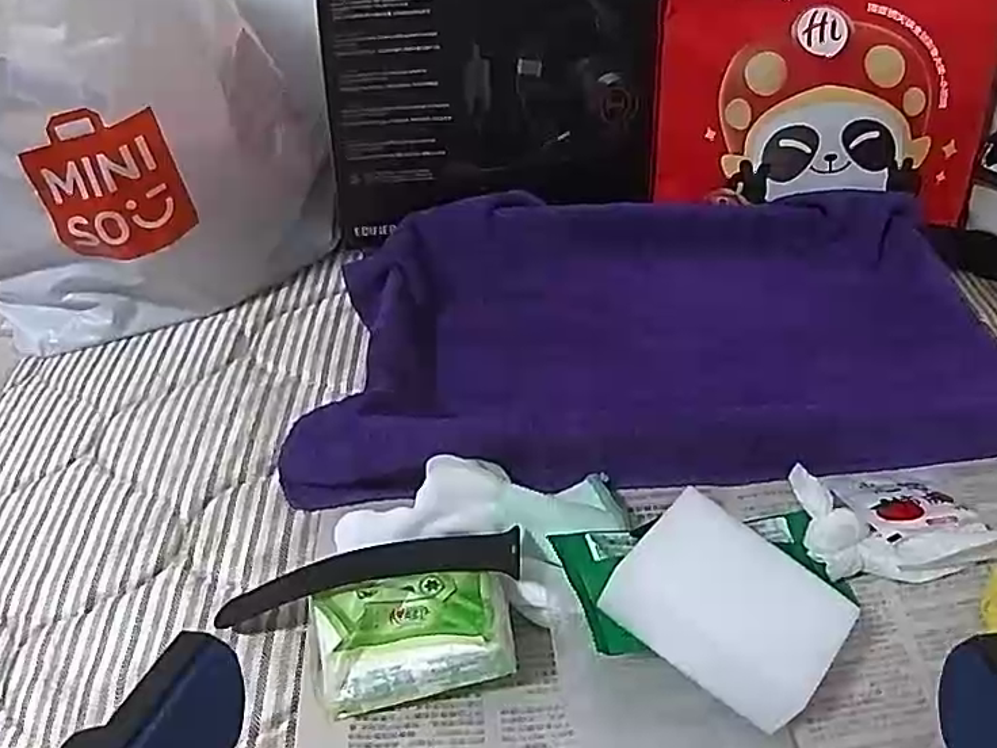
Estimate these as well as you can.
**Question:** Would pulling the white sponge block located at [709, 595] to the right bring it closer to the centre of the photo?
**Answer:** No

**Question:** Turning the photo upside down by flipping it top to bottom, on which side would the white sponge block located at [709, 595] appear, right or left?
**Answer:** Right

